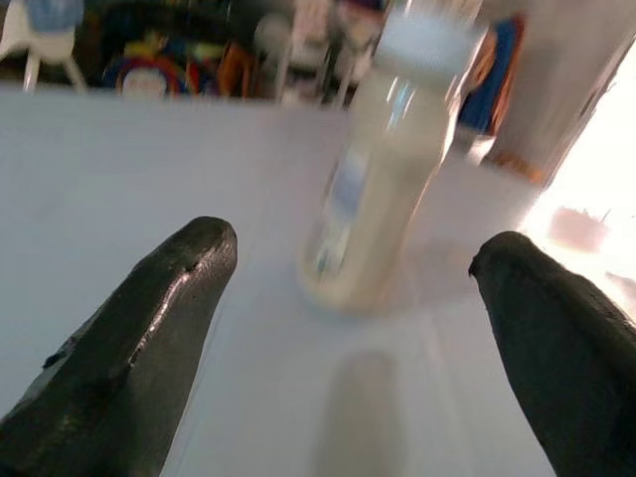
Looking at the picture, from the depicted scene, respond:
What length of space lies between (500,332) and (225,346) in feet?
0.367

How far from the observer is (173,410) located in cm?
7.3

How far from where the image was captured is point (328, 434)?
145 millimetres

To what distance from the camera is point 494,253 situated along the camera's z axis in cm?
9.5

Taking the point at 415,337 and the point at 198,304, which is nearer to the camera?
the point at 198,304

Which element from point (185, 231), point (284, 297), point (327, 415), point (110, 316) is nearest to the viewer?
point (110, 316)

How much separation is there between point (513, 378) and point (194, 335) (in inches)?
2.66

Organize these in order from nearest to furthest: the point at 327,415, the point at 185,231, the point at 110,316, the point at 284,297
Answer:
the point at 110,316 < the point at 185,231 < the point at 327,415 < the point at 284,297

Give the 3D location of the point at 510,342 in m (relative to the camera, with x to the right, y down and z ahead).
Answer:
(0.042, 0.024, 0.087)

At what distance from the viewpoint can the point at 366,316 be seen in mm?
206

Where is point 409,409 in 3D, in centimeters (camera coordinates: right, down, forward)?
(3.7, 7.2, 16.4)

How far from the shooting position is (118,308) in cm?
6.4

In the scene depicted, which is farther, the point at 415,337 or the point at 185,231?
the point at 415,337

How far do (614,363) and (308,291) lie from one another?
0.522 ft

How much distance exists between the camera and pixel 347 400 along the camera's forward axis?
0.160 m

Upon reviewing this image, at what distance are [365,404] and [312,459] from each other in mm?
34

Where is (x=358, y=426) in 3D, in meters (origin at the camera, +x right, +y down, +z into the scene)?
(0.015, 0.073, 0.151)

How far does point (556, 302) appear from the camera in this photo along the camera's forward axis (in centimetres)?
7.2

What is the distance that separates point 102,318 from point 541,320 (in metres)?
0.077

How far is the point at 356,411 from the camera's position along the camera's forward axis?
15.7 cm

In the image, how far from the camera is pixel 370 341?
0.633ft

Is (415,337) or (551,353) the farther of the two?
(415,337)

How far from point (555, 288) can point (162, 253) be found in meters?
0.074
